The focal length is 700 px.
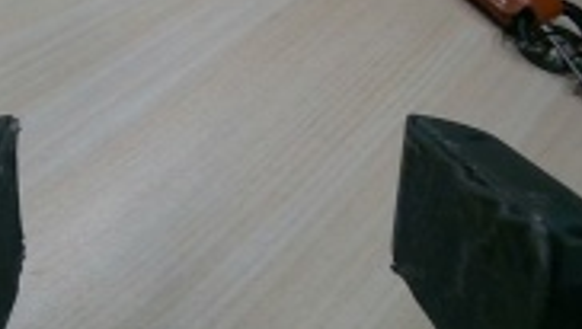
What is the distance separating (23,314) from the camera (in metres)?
0.145

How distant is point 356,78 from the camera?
21.7 cm

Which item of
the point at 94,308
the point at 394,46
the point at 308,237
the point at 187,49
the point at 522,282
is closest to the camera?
the point at 522,282

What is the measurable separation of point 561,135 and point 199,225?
0.395ft

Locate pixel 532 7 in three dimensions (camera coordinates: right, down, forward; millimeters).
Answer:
(77, -52, 244)

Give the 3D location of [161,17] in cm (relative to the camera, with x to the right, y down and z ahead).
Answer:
(-3.9, -4.5, 20.6)

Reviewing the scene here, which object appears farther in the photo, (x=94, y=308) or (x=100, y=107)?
(x=100, y=107)

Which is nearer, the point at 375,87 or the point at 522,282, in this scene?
the point at 522,282

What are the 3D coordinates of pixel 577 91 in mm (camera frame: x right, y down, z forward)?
(90, -24, 243)

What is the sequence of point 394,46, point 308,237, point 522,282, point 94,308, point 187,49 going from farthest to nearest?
1. point 394,46
2. point 187,49
3. point 308,237
4. point 94,308
5. point 522,282

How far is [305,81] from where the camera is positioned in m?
0.210

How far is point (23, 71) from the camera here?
0.587 ft

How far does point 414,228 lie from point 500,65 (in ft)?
0.499

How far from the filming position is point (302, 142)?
0.197 m

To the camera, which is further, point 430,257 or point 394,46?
point 394,46

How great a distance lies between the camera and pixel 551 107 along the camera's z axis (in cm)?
23.6

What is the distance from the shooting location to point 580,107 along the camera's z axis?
240 mm

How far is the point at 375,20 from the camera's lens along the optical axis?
23.5cm

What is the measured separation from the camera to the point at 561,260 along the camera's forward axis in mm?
75

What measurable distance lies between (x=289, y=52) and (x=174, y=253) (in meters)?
0.079

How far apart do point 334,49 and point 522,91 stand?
0.204ft

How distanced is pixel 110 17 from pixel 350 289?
0.102 m

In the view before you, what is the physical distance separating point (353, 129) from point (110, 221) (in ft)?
0.253
